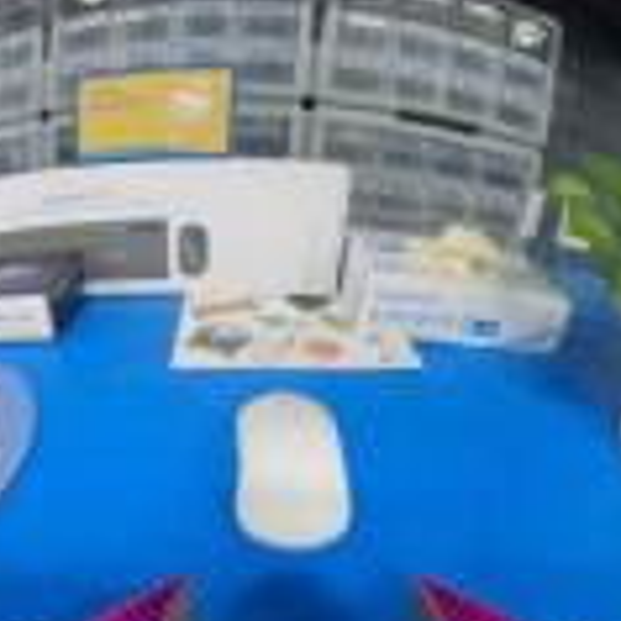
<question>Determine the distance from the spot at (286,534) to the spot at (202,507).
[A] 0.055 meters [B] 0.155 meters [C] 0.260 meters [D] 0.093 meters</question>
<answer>A</answer>
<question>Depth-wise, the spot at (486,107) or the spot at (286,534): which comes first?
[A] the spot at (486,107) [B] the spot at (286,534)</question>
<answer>B</answer>
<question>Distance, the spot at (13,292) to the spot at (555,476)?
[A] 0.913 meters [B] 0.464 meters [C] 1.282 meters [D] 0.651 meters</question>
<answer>B</answer>
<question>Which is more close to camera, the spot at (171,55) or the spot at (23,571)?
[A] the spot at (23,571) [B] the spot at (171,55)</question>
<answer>A</answer>
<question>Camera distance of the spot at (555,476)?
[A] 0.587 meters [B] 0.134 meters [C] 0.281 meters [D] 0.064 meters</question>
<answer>C</answer>
